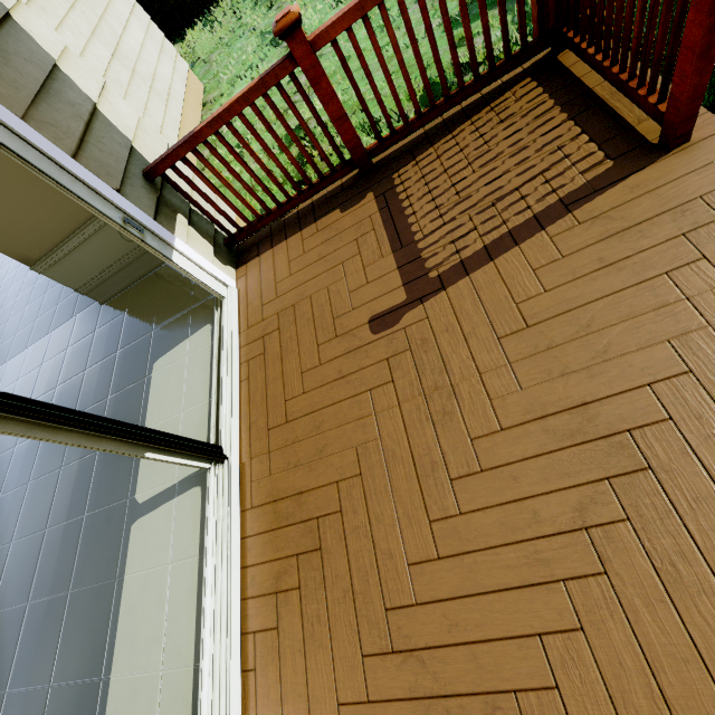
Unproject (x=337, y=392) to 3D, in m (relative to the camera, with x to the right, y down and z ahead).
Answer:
(-0.11, 0.20, 2.08)

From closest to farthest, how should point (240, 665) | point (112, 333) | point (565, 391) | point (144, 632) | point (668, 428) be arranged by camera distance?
point (668, 428) < point (565, 391) < point (240, 665) < point (144, 632) < point (112, 333)

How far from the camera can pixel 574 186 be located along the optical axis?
1.88 m

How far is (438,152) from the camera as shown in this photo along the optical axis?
8.12ft

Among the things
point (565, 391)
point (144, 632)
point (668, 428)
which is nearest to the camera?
point (668, 428)

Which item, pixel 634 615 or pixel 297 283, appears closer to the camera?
pixel 634 615

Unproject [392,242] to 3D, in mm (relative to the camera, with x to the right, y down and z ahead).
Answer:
(231, -750, 2342)

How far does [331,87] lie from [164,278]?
245cm

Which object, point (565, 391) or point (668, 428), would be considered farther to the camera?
point (565, 391)

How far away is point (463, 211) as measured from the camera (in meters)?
2.17

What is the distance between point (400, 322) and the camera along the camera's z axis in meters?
2.06

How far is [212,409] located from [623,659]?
2330 millimetres

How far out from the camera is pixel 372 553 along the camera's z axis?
163 centimetres

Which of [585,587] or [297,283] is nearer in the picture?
[585,587]

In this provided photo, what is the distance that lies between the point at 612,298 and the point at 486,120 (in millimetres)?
1567

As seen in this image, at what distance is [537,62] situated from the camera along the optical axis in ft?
7.77

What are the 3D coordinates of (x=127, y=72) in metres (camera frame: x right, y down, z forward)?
(-3.03, -3.76, 4.71)

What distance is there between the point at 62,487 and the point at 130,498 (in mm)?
993

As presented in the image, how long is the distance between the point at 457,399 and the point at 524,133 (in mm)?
1719

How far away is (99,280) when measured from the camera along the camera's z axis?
151 inches

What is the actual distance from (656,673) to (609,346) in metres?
1.11

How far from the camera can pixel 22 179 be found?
2887 millimetres

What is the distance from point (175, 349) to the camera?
3045mm
